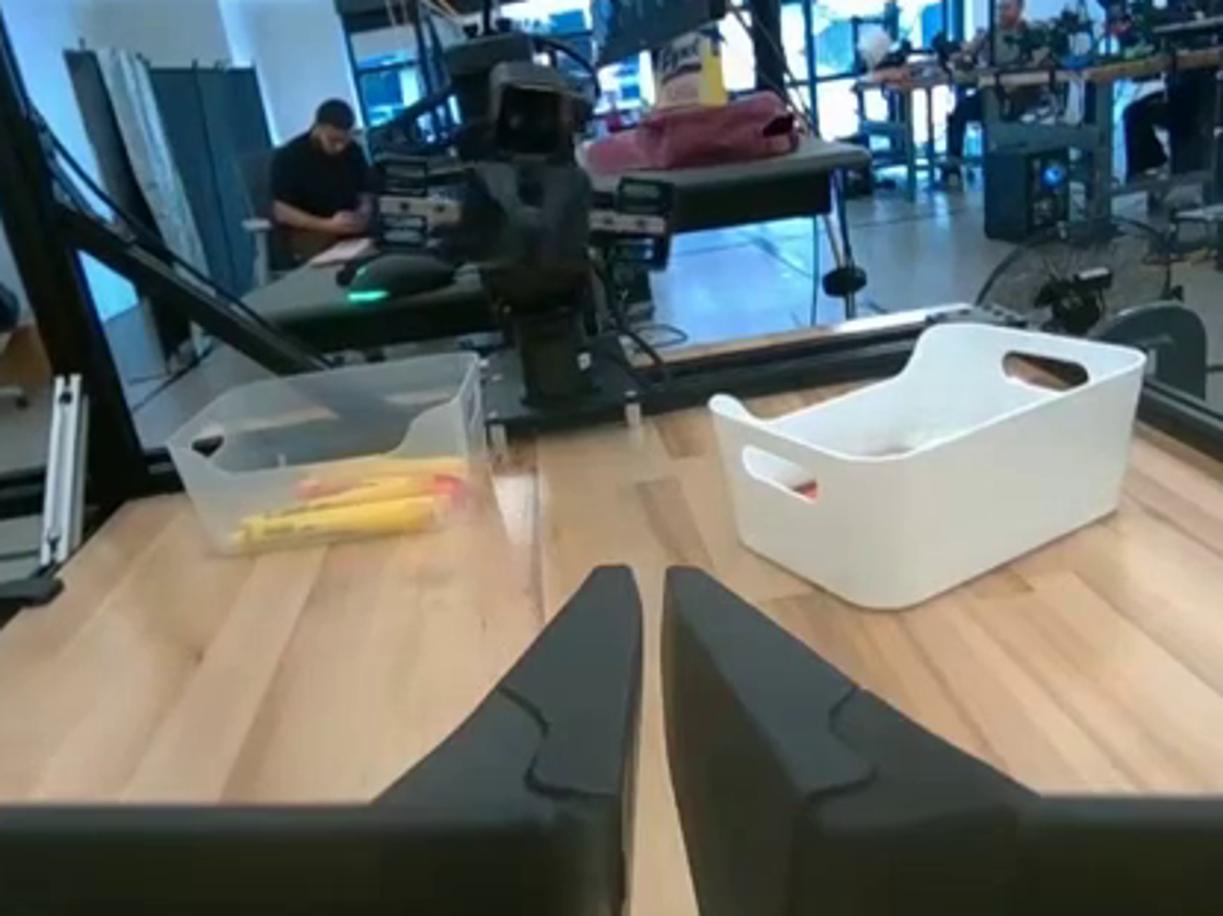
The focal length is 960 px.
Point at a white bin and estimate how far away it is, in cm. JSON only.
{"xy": [932, 472], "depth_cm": 41.7}
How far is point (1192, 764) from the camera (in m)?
0.33
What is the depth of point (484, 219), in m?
0.56
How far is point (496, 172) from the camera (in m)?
0.56
